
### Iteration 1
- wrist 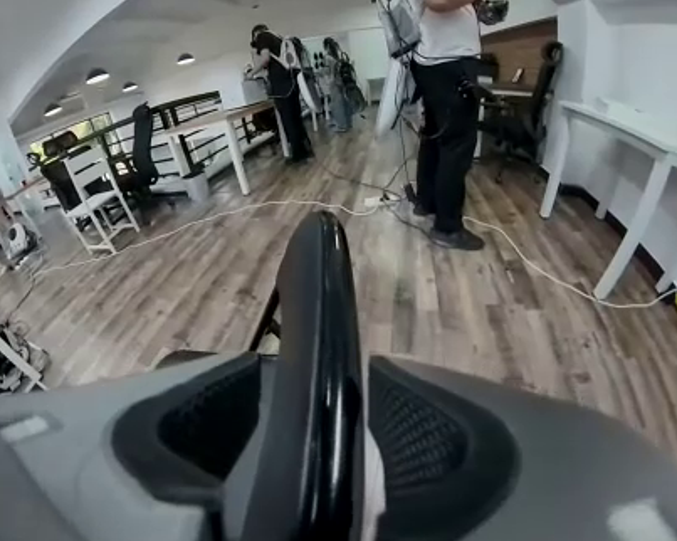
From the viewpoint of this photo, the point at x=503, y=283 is one hundred seventeen centimetres away.

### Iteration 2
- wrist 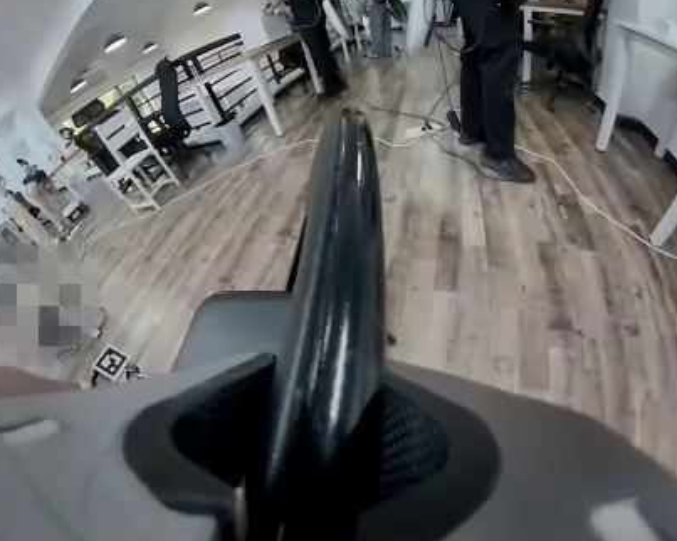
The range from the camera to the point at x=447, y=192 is one hundred twenty centimetres.
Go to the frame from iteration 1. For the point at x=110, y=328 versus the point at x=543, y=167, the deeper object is the point at x=543, y=167.
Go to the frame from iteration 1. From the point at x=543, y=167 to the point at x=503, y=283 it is one hundred sixty-eight centimetres.
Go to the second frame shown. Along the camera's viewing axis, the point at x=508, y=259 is ninety-two centimetres out.
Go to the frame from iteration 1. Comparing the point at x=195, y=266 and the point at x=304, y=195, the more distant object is the point at x=304, y=195.
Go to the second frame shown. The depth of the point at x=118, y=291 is one hundred thirty-nine centimetres.
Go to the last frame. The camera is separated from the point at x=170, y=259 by one hundred forty-three centimetres.
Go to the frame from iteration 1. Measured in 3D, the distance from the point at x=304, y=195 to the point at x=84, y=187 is two hundred thirty-one centimetres.
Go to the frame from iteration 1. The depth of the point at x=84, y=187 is one hundred seventy-four centimetres.
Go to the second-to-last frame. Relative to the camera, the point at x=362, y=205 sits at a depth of one hundred eighty-seven centimetres.
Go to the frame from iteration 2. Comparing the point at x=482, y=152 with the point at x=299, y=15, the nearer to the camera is the point at x=482, y=152.
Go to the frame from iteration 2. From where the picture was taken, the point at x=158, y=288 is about one hundred thirty-one centimetres away.
